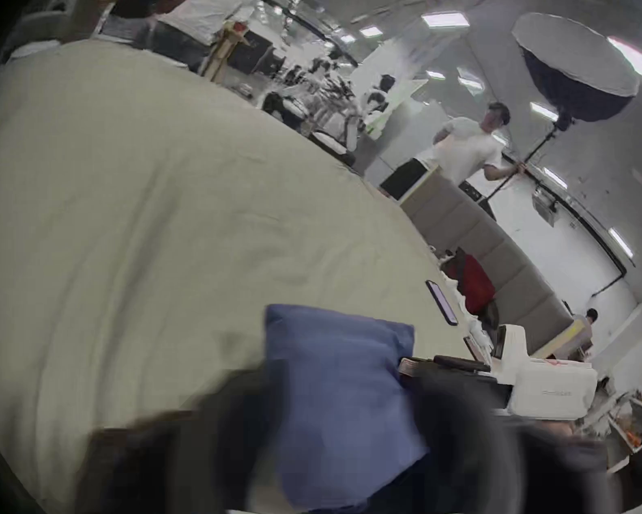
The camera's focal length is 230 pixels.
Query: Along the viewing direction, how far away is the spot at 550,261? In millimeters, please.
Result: It's roughly 3773 millimeters from the lens.
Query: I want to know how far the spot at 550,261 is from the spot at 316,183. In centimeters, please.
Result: I get 649.5 centimeters.
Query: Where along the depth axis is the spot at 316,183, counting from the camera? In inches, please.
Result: Roughly 23.5 inches.
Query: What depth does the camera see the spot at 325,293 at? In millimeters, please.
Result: Roughly 302 millimeters.
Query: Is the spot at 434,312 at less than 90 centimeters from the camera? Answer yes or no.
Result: Yes.
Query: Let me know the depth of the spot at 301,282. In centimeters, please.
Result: It's roughly 28.5 centimeters from the lens.
